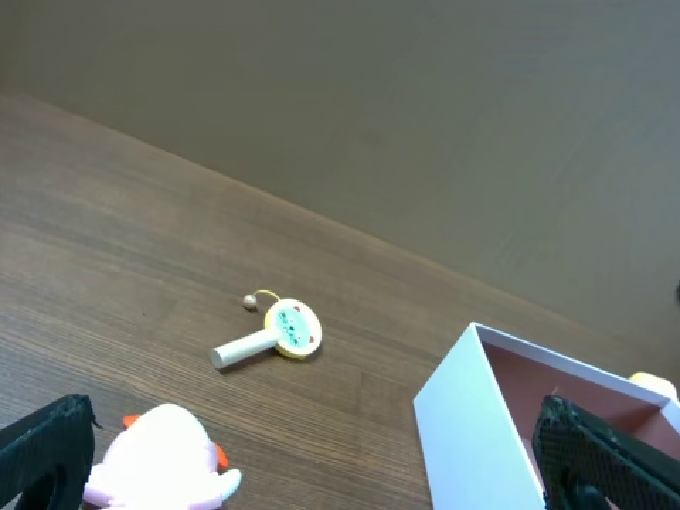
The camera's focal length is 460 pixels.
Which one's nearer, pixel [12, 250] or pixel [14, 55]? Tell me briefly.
Comparing pixel [12, 250] and pixel [14, 55], the smaller distance from the camera belongs to pixel [12, 250].

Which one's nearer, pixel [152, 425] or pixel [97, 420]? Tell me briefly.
Comparing pixel [152, 425] and pixel [97, 420], the smaller distance from the camera belongs to pixel [152, 425].

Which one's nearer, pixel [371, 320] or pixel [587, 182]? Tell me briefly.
Comparing pixel [371, 320] and pixel [587, 182], the smaller distance from the camera belongs to pixel [371, 320].

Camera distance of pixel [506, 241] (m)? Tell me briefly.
Pixel [506, 241] lies at roughly 0.633 m from the camera.

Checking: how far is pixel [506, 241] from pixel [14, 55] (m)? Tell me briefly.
Measured point to point, pixel [506, 241] and pixel [14, 55] are 0.667 m apart.

